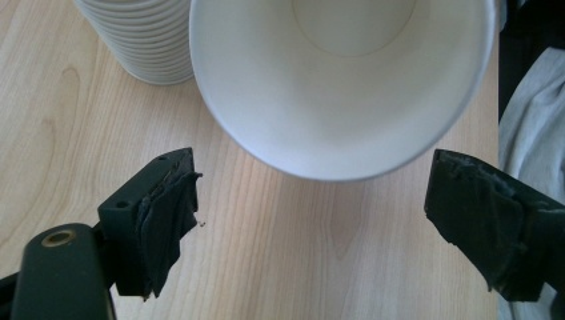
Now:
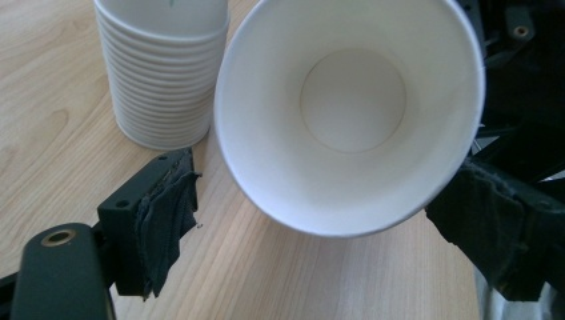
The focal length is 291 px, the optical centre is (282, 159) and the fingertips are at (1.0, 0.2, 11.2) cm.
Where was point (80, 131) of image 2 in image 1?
[95, 85]
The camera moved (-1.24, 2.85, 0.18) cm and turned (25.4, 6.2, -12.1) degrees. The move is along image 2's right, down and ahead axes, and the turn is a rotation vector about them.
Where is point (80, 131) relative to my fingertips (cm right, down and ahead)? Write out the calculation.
Same point in image 1: (95, 85)
Lens distortion: small
Without the rotation = (95, 85) rotated by (-25.4, -6.2, 12.1) degrees = (64, 172)
Shift in y = 172 - 131 = 41 px
Pixels from centre = 172 - 159 = 13 px
Depth = (focal length · move down - pixels from centre · move ahead) / shift = (291 · 2.85 - 13 · 0.18) / 41 = (829.35 - 2.34) / 41 = 827.01 / 41 = 20.2 cm
Right of the camera ≈ -14.2 cm
Down from the camera ≈ -2.0 cm
Offset = (right, down, depth) - fingertips = (-14.2, -2.0, 20.2) - (1.0, 0.2, 11.2) = (-15.2, -2.2, 9.0) cm
Is that point where the fingertips would close? no
